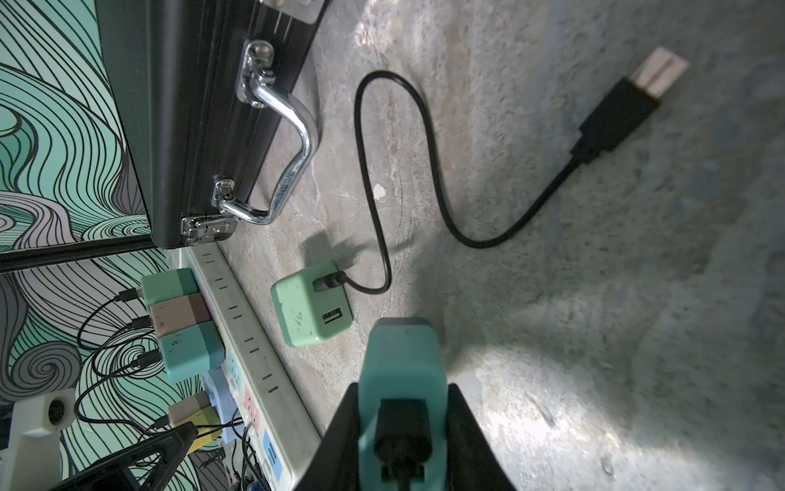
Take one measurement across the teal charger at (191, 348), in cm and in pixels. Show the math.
Actual span: about 4.5 cm
Edge pixels: (184, 329), (200, 373)
Span in the image = sqrt((200 - 184)^2 + (373 - 329)^2) = 47 px
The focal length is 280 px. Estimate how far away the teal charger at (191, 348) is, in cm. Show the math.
Distance = focal length * actual span / span in the image = 280 * 4.5 / 47 = 26.8 cm
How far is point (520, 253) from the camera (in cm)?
9.6
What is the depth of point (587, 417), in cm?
9.0
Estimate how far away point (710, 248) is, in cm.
6.5
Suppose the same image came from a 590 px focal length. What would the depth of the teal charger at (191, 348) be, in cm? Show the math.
Distance = focal length * actual span / span in the image = 590 * 4.5 / 47 = 56.5 cm
